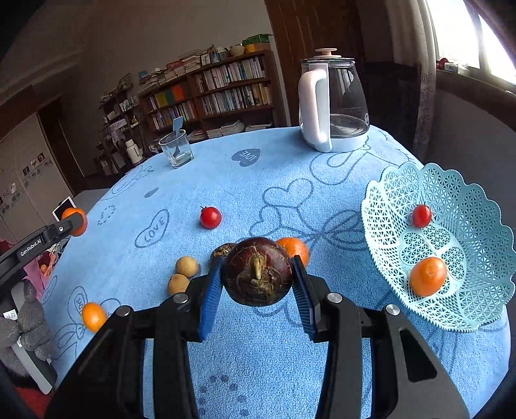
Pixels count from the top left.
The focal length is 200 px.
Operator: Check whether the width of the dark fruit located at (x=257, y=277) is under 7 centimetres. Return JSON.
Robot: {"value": true}
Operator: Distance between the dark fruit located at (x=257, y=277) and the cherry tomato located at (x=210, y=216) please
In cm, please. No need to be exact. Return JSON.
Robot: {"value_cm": 18}
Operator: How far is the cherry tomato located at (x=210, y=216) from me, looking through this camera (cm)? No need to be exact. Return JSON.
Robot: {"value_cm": 26}
